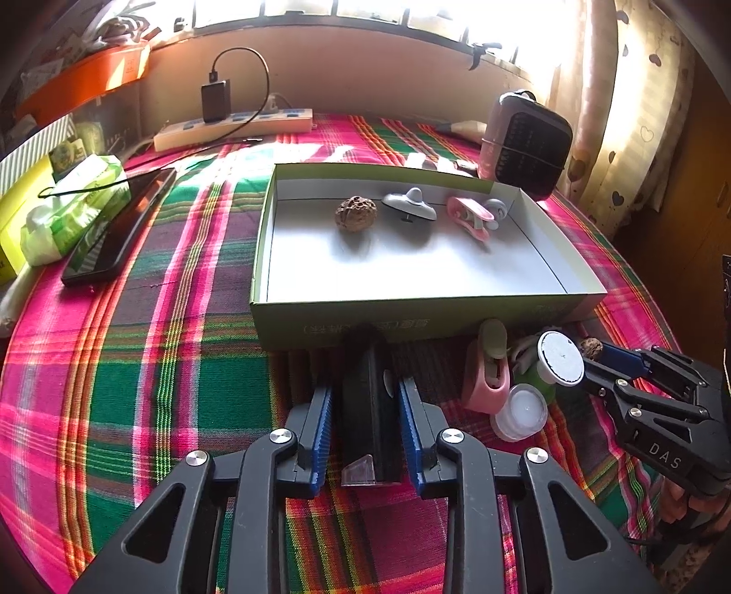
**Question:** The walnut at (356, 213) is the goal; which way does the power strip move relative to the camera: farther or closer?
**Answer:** closer

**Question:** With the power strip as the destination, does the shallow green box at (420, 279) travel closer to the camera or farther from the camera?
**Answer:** farther

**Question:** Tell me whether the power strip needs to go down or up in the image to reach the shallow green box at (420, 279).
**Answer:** down

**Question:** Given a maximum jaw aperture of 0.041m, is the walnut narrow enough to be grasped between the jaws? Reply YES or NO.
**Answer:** YES

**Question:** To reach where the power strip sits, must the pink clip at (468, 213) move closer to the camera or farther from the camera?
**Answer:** farther

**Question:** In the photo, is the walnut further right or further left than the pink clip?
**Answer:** left

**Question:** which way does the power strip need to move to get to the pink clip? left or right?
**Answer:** right

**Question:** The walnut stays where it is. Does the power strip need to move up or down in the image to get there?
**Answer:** down

